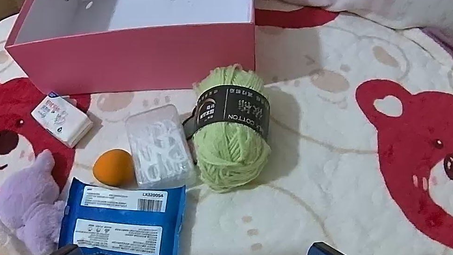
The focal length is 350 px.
If the blue wipes pack gets towed away from the middle of the image, which side goes first, left or right? Answer: Left
If you number the objects in this photo along a horizontal line so that the green yarn ball gets a larger number than the orange sponge, do you start counting from the right or left? Answer: Left
If the blue wipes pack got shoved toward the green yarn ball, would it move to the right from the camera's view? Answer: Yes
If your eyes travel up the frame, which of the blue wipes pack or the orange sponge is the final one they meet? Answer: The orange sponge
If a label said the orange sponge is longer than the green yarn ball, would the label be inaccurate? Answer: Yes
Holding which one near the lens would still let the robot see more of the scene, the orange sponge or the green yarn ball? Answer: The orange sponge
